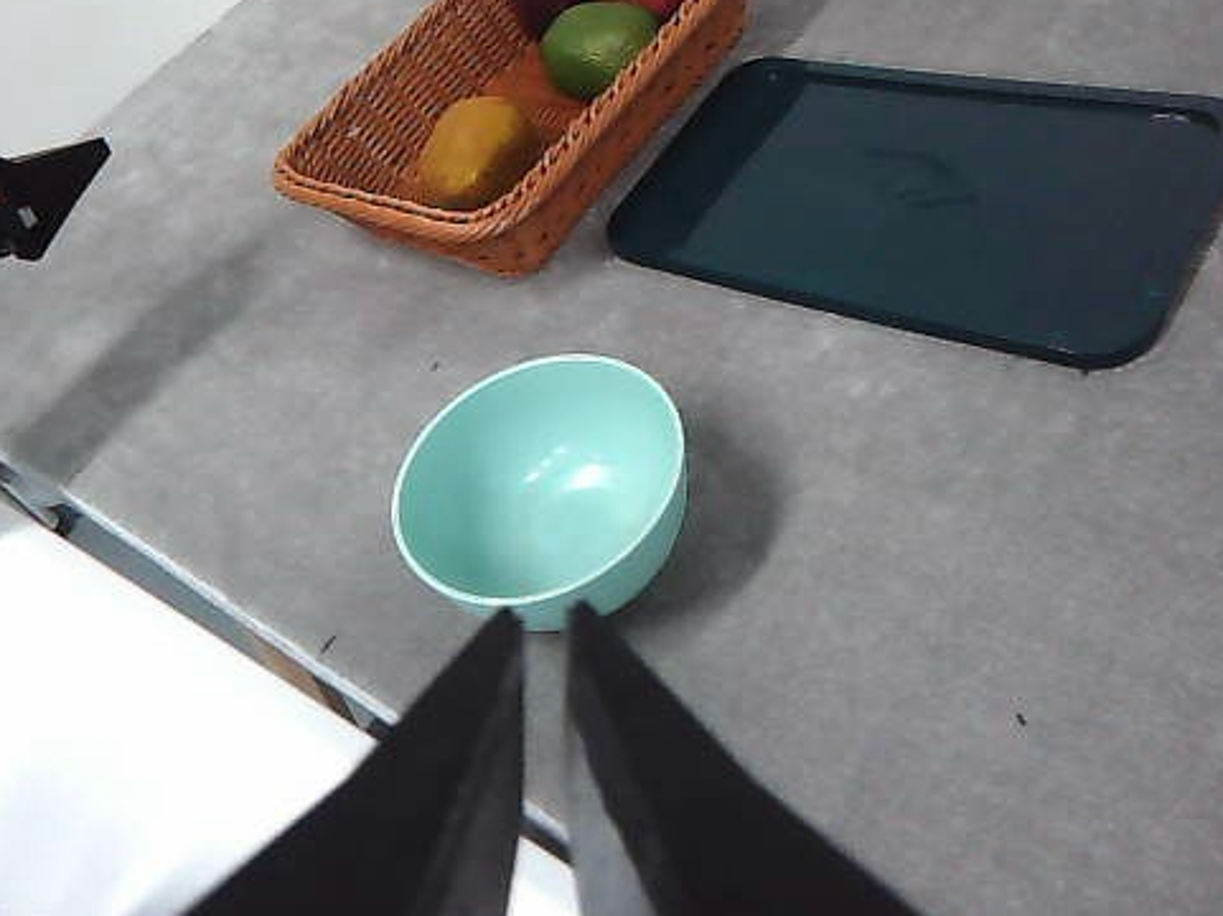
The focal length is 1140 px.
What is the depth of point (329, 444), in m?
0.578
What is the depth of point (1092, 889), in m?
0.336
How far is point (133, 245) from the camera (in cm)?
77.6
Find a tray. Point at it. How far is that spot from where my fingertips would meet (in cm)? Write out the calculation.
Where the fingertips would meet: pixel (548, 643), depth ≈ 12.3 cm
Tray: pixel (931, 202), depth ≈ 54.0 cm
Ahead = object depth − fingertip depth = 54.0 − 12.3 = 41.7 cm
Right of the fingertips ≈ 18.3 cm
Down from the fingertips ≈ -10.8 cm
Straight-line distance = √(ahead² + right² + down²) = √(41.7² + 18.3² + (-10.8)²) = 46.8 cm
